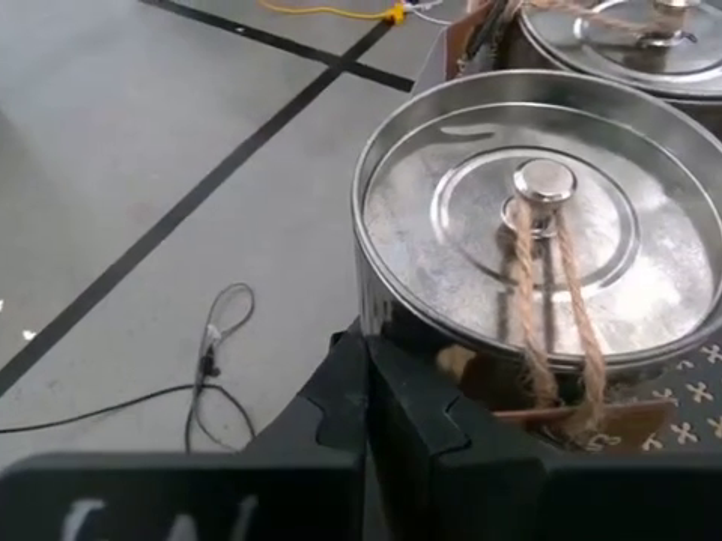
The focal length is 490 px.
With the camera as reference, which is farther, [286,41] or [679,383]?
[286,41]

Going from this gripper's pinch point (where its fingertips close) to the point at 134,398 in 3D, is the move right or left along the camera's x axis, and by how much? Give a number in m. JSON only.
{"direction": "left", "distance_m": 0.569}

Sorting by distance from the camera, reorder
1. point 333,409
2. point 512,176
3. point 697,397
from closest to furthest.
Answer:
point 333,409
point 512,176
point 697,397

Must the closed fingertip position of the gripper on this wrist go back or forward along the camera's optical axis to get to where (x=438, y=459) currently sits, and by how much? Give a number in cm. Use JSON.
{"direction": "back", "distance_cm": 5.0}

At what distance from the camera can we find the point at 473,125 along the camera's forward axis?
0.397ft

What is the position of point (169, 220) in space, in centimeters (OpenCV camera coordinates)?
(-60.9, -16.0, 150.2)

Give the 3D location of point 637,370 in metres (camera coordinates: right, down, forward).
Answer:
(0.051, 0.019, 0.094)

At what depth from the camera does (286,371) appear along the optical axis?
3.910 ft

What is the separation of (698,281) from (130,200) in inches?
66.94

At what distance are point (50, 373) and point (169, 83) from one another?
1.245 m

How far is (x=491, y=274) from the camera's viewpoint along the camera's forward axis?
10.2 cm

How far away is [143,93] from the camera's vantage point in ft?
6.206

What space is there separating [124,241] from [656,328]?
1.590m

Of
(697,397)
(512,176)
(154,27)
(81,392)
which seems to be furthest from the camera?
(154,27)

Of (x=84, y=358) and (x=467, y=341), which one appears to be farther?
(x=84, y=358)

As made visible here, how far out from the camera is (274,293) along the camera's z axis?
1.322 meters

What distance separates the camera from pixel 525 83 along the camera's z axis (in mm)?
121

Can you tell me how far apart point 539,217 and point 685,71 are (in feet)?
0.196

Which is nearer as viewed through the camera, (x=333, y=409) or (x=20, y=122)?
(x=333, y=409)

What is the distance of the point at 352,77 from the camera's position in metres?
1.847

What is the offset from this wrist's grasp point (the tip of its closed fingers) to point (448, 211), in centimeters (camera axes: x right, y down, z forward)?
(1.8, -3.3, 0.0)

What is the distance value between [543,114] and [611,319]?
53 mm

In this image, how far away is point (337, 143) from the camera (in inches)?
64.80

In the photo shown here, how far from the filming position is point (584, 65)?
0.416 feet

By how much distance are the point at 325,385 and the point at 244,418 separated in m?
1.138

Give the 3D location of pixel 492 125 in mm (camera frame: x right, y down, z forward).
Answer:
(32, -35, 121)

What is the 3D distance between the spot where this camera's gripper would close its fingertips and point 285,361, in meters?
1.134
